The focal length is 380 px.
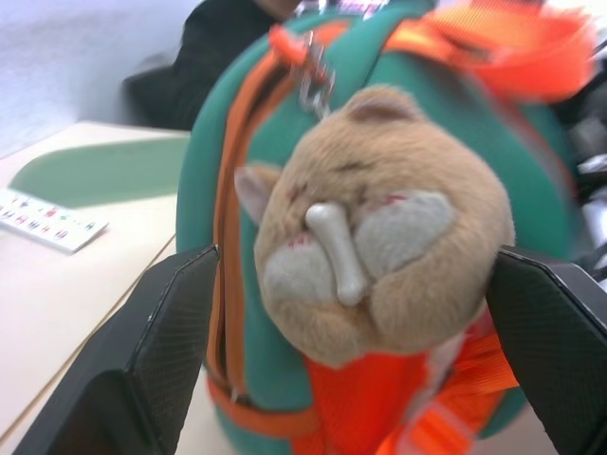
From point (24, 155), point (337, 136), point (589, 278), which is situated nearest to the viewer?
point (589, 278)

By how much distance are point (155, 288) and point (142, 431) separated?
0.082ft

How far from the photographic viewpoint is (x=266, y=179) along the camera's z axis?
0.12 meters

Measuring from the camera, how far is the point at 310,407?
15.0 centimetres

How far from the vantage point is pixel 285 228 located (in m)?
0.10

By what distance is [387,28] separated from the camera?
0.431ft

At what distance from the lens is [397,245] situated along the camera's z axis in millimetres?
86

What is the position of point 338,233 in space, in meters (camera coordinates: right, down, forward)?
(0.008, 0.001, 0.090)

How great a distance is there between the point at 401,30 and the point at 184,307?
120 millimetres

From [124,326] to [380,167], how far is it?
0.07 metres

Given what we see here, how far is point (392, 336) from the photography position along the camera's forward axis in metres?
0.09

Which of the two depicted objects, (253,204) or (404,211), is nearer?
(404,211)

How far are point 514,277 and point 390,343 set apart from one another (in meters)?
0.03

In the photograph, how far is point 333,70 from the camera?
128mm

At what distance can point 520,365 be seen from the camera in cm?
8.0

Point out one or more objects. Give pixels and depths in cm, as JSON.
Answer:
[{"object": "toy", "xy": [379, 251], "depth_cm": 8.7}]

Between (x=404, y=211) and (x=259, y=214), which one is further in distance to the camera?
(x=259, y=214)

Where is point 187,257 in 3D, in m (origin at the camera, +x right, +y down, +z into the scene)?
(-0.027, 0.007, 0.087)
